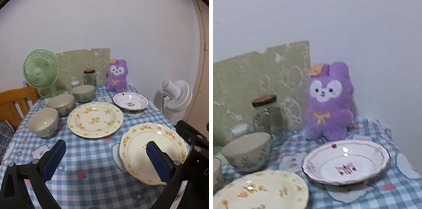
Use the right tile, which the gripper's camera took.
Question: From this vantage point, how far off is point (269, 174)? I need it in millimeters.
Answer: 448 mm

Question: Which is closer to where the photo was taken from, point (330, 51) or point (355, 195)?
Answer: Point (355, 195)

Question: Give the depth of point (266, 191) relative to the camera. I need it in millimeters.
Answer: 423 mm

Question: How far does the camera sit from point (392, 62)? I need it in millimeters.
Answer: 709 mm

Question: I want to know how far point (392, 62) is from point (261, 23). I need it in millimeters.
Answer: 422 mm

Question: I need the actual distance from point (269, 174) to point (266, 191), not the on-screen one. I need it in millimeters.
Answer: 37 mm

Question: Can you estimate how far point (348, 45) is from point (355, 195)? I need it in millimeters.
Answer: 464 mm

Question: Determine whether point (261, 23) is positioned at a distance of less than 1000 mm from the camera.
Answer: Yes

